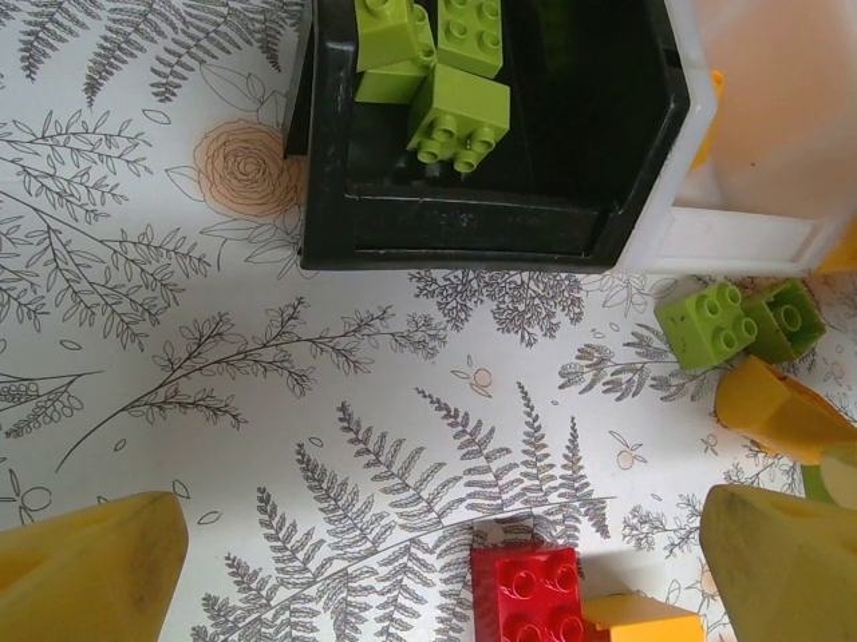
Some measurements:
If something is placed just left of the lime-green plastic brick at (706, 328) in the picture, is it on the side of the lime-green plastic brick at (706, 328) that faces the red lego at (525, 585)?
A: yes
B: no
A
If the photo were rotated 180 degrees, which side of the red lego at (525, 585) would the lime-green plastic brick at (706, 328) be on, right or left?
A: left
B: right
A
